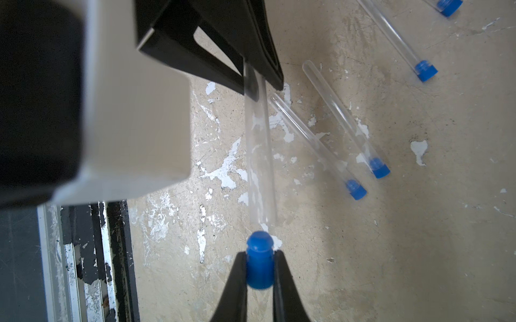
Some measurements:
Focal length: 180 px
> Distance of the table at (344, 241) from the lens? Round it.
0.23 meters
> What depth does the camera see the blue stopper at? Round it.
0.08 meters
